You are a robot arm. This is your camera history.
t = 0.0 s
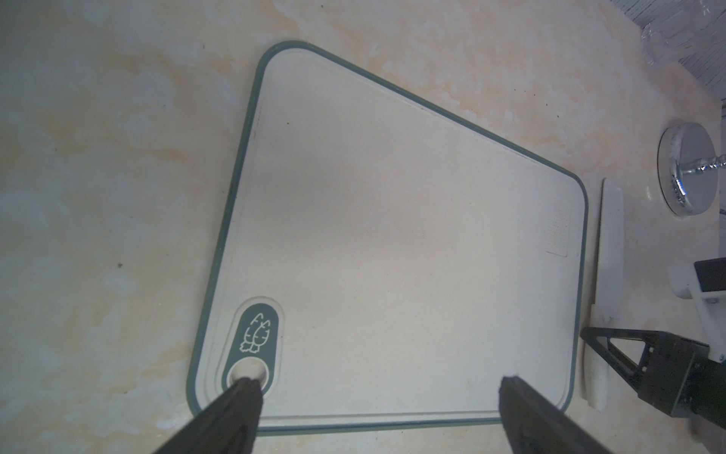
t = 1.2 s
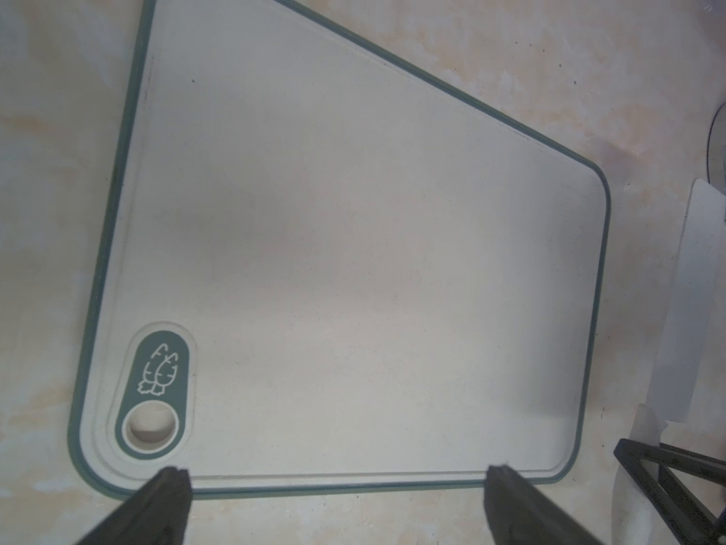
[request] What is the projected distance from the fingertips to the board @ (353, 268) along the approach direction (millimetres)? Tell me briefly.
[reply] Something like 135 millimeters.
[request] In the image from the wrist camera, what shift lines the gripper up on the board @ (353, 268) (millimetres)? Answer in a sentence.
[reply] Shift it 22 millimeters right and 2 millimeters up.
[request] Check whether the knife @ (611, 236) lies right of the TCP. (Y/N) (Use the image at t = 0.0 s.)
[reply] Y
